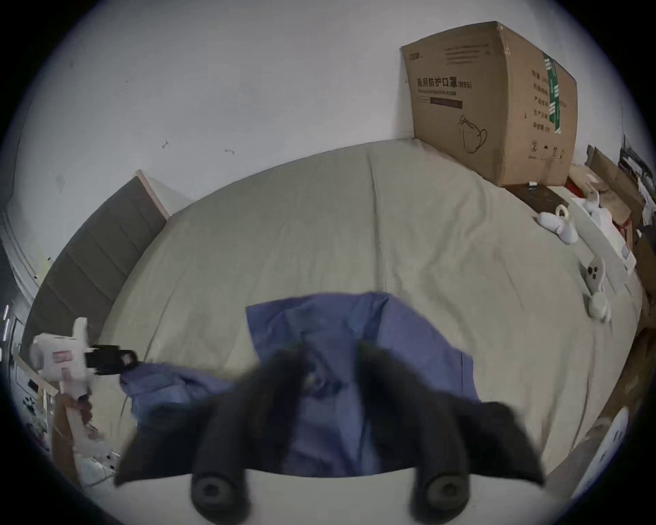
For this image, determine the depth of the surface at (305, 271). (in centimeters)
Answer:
32.6 centimeters.
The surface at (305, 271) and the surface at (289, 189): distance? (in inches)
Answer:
About 14.6 inches apart.
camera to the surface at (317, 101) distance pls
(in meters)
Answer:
Somewhere near 0.668 meters.
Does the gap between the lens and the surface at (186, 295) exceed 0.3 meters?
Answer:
Yes.
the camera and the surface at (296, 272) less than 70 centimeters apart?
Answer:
Yes.
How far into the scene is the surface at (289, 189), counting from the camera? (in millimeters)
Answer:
587 millimeters from the camera.
